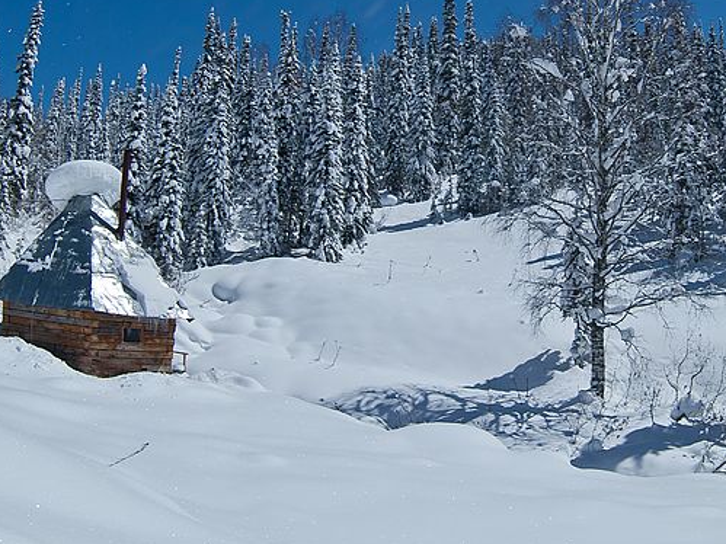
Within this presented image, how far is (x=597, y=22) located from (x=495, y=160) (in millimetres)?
37954

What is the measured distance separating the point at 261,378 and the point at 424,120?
46.9 metres

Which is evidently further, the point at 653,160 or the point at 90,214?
the point at 90,214

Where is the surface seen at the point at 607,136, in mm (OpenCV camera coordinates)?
(4962, -2758, 12347)

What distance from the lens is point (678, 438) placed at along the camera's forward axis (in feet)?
31.9

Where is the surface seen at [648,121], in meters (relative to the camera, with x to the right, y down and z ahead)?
(5.73, -3.02, 12.08)

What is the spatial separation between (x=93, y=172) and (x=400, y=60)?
157 feet

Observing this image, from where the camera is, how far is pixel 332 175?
41953mm

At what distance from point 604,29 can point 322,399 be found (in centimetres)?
957

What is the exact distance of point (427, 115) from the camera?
191 ft

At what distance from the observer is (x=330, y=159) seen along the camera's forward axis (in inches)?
1645

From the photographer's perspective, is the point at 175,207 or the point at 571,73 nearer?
the point at 571,73

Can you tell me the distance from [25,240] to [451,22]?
3800 cm

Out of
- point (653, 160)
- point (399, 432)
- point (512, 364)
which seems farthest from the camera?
point (512, 364)

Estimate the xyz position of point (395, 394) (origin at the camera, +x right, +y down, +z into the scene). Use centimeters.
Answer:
(72, 248, 1365)

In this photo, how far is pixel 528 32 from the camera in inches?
520

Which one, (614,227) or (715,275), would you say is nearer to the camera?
(614,227)

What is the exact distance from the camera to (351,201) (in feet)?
151

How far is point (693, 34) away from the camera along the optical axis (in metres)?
13.6

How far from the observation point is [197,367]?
56.6 feet

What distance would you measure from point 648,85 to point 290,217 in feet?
119

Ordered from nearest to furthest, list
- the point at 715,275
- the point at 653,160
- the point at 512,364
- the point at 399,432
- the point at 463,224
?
the point at 399,432
the point at 653,160
the point at 512,364
the point at 715,275
the point at 463,224

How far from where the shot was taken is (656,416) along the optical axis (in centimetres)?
1112
